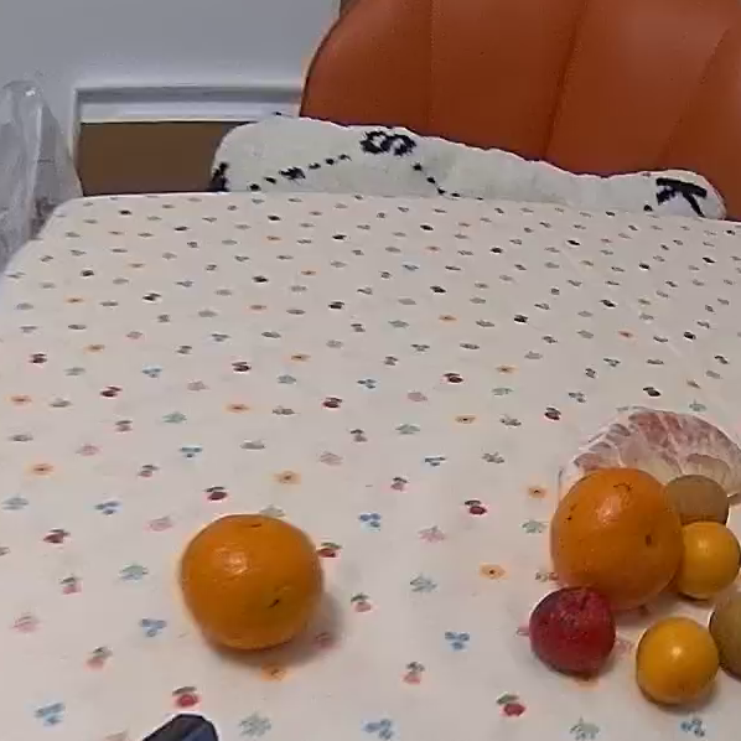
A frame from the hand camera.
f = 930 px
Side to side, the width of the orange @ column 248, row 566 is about 3.8 centimetres.
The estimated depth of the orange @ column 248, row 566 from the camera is 23.4 centimetres.
